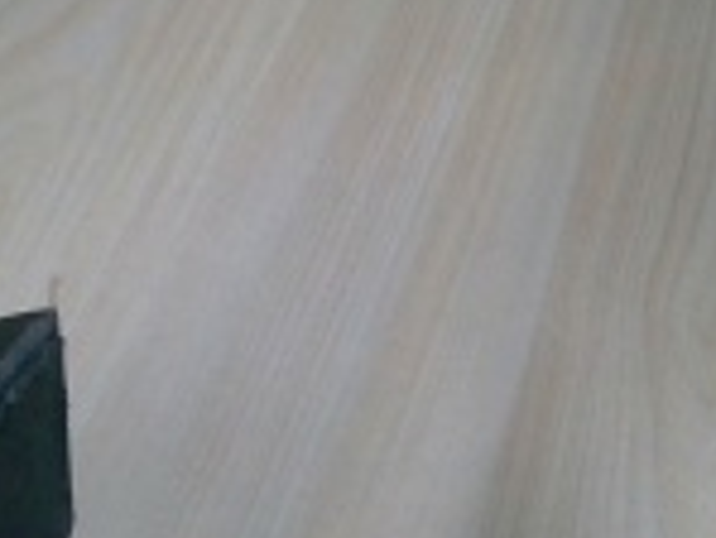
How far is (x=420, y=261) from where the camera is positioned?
22.5 centimetres

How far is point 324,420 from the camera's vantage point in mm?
200

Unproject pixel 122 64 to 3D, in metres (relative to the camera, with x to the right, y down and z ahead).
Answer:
(-0.060, -0.052, 0.268)

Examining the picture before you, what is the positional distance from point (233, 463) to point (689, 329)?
0.10 meters

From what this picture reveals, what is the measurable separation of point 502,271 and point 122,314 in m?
0.08

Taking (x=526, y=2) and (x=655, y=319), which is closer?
(x=655, y=319)

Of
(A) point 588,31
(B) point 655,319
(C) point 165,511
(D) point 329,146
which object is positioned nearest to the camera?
(C) point 165,511

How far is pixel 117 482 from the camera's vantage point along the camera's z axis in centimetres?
19.3

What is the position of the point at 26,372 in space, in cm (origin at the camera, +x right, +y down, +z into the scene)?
(-2.8, 0.9, 8.8)

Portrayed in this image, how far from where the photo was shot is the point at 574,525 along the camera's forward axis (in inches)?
7.27

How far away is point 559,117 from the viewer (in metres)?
0.25

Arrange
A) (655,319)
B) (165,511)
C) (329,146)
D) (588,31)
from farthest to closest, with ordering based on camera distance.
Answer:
1. (588,31)
2. (329,146)
3. (655,319)
4. (165,511)

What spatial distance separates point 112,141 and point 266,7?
0.06 m

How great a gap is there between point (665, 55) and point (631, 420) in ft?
0.35

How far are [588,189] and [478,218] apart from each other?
2.7cm

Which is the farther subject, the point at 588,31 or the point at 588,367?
the point at 588,31

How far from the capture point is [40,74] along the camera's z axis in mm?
267

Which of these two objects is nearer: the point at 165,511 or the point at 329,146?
the point at 165,511

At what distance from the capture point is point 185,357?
210 millimetres

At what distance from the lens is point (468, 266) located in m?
0.22

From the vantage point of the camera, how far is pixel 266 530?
18.6 cm

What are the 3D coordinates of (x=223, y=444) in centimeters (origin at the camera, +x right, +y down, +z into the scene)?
(-2.6, 3.3, 19.7)

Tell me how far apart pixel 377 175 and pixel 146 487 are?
90 mm
